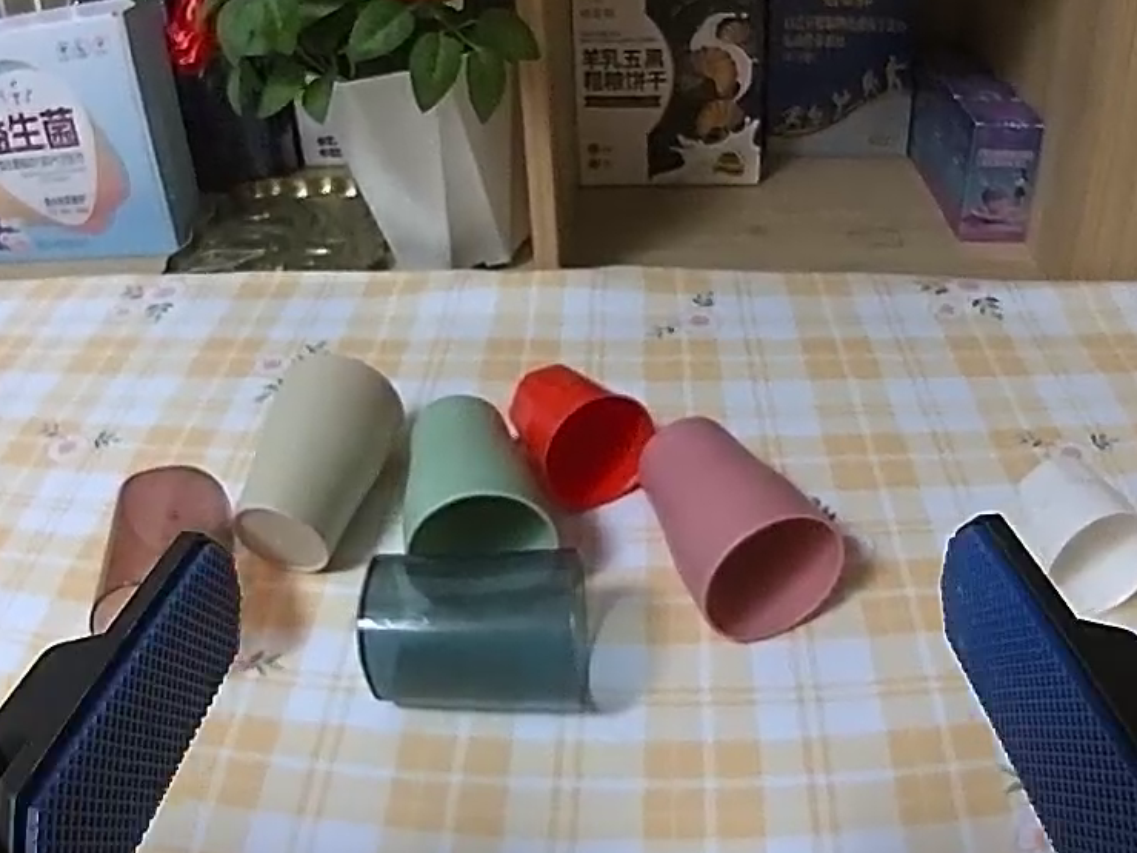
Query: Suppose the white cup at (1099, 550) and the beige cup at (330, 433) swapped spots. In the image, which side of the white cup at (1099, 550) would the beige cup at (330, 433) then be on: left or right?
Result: right
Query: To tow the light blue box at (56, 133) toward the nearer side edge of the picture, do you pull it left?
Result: yes
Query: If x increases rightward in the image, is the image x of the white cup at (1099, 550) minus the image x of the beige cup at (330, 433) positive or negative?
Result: positive
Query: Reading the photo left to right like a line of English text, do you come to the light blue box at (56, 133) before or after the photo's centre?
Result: before
